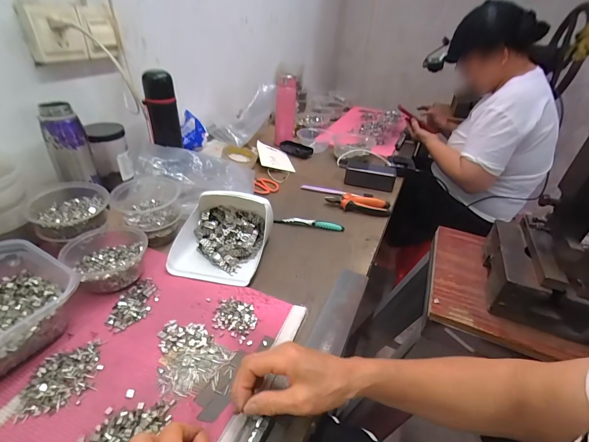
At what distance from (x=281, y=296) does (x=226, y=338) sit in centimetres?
11.4

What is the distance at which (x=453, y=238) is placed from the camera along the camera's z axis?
2.366 ft

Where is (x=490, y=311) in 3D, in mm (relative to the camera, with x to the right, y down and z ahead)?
(341, 158, 534)

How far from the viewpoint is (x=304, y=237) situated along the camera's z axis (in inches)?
25.15

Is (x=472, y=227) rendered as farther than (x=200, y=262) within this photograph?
Yes

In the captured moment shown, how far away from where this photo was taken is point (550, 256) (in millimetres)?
525

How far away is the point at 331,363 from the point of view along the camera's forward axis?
12.47 inches

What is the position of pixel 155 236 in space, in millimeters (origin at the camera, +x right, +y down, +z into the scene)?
(-254, 28, 557)

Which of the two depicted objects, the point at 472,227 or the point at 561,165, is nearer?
the point at 472,227

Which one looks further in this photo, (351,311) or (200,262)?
(200,262)

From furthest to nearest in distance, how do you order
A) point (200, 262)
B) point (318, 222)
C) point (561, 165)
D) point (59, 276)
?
point (561, 165) > point (318, 222) > point (200, 262) > point (59, 276)

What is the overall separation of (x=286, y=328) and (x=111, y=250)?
1.045 feet

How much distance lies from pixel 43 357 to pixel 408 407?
1.422 ft

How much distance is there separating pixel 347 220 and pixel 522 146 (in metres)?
0.61

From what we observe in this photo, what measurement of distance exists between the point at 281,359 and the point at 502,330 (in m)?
0.41

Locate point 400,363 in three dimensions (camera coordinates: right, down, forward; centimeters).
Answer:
(11.9, 16.0, 34.5)

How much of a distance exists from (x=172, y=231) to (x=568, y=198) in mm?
661

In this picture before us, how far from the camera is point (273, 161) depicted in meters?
0.89

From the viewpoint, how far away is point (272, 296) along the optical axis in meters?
0.49

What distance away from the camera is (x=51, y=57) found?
0.55m

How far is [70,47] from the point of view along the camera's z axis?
56.9cm

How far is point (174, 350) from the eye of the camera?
391 mm

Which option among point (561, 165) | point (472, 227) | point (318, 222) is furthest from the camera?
point (561, 165)
